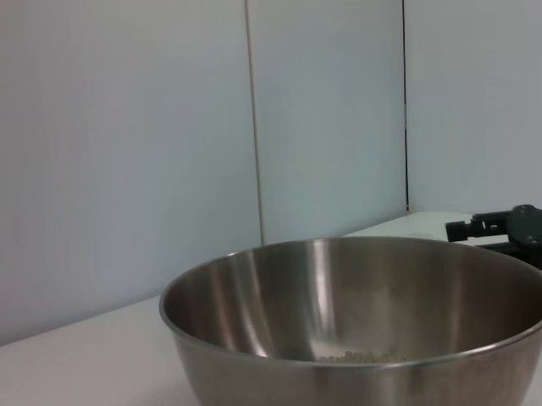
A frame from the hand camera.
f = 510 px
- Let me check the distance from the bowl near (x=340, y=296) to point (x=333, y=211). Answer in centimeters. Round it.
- Best guess: 42 cm.
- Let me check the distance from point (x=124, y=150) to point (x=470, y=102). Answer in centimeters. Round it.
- Best guess: 57 cm.
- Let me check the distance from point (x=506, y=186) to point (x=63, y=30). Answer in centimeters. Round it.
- Best guess: 67 cm.
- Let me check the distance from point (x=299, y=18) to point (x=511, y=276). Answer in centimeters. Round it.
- Best guess: 52 cm.
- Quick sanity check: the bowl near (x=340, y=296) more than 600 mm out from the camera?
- No
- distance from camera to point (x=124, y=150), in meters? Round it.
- Roughly 0.55 m.
